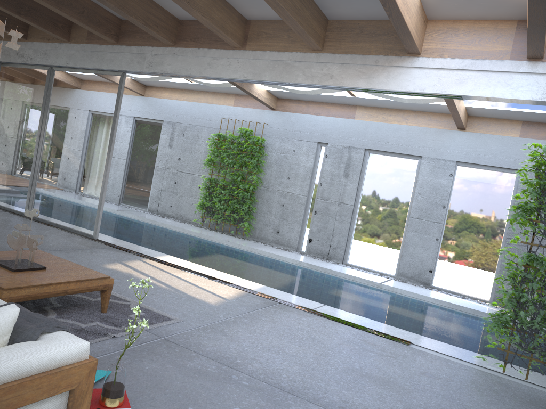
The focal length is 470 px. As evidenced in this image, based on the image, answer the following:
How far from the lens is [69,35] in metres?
7.94

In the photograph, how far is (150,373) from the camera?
3322 millimetres

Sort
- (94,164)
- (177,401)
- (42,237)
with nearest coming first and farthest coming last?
1. (177,401)
2. (42,237)
3. (94,164)

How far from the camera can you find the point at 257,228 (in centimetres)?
1102

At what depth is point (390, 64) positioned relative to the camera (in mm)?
5309

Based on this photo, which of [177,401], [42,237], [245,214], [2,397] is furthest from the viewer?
[245,214]

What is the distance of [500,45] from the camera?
15.6 feet

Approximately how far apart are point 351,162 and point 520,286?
5.70m

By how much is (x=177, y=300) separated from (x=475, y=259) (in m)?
6.02

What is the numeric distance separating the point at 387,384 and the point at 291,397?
1.00m

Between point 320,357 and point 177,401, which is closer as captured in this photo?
point 177,401

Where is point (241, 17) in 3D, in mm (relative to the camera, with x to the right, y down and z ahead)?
(-412, -2425, 6134)

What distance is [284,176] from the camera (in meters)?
10.7

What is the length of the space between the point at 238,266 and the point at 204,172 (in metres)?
4.37

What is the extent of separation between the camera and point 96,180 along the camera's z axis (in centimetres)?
773

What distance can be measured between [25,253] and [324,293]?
166 inches

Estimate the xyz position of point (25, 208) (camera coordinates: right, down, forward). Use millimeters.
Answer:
(-4495, 73, 8582)

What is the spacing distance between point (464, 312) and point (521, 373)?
293cm

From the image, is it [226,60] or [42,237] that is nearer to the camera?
[42,237]

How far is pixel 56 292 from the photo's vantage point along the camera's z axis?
3.81 metres

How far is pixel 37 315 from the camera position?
8.33 feet

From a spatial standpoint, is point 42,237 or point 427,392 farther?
point 42,237

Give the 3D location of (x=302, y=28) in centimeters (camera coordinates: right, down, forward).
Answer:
(32, -193, 519)
